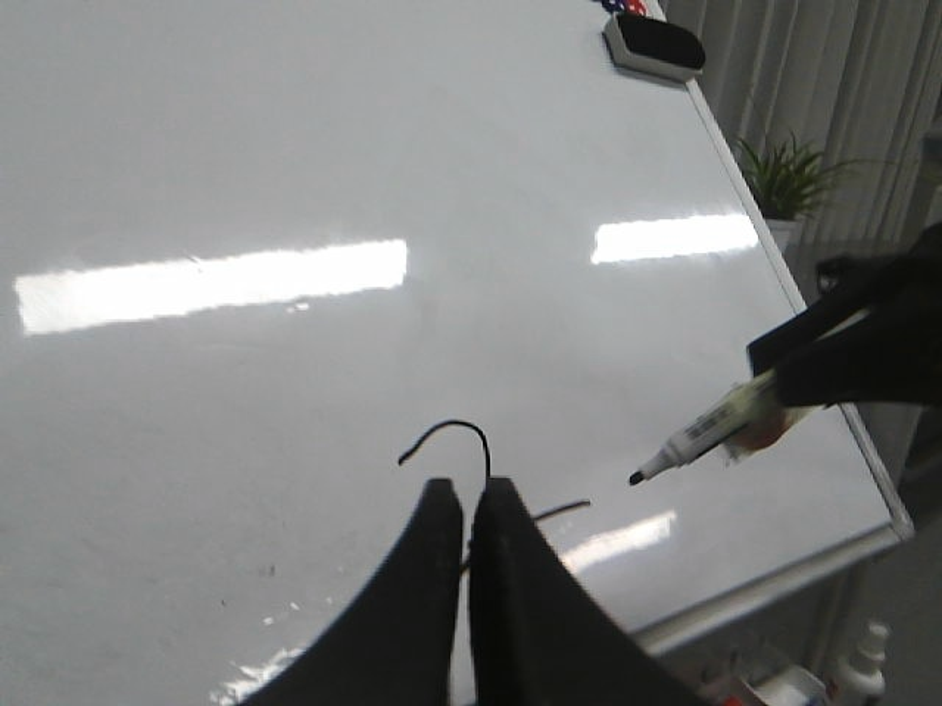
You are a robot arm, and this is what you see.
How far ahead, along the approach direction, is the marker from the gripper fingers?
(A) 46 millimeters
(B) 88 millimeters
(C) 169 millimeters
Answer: (C)
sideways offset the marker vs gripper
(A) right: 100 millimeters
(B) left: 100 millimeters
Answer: (A)
